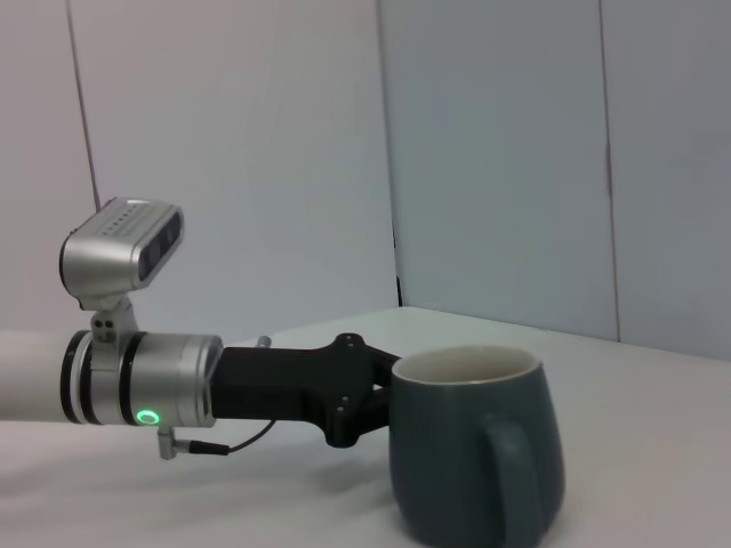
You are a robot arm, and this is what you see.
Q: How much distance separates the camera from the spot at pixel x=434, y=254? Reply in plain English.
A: The camera is separated from the spot at pixel x=434, y=254 by 993 millimeters.
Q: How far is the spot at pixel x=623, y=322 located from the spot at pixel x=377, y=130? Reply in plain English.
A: The distance separating the spot at pixel x=623, y=322 and the spot at pixel x=377, y=130 is roughly 479 millimeters.
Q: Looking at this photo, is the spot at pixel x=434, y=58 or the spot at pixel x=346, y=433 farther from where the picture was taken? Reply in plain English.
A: Of the spot at pixel x=434, y=58 and the spot at pixel x=346, y=433, the more distant from the viewpoint is the spot at pixel x=434, y=58.
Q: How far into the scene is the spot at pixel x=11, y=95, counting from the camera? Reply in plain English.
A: Relative to the camera, the spot at pixel x=11, y=95 sits at a depth of 785 millimeters.
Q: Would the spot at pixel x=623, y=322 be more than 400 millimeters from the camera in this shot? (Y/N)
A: Y
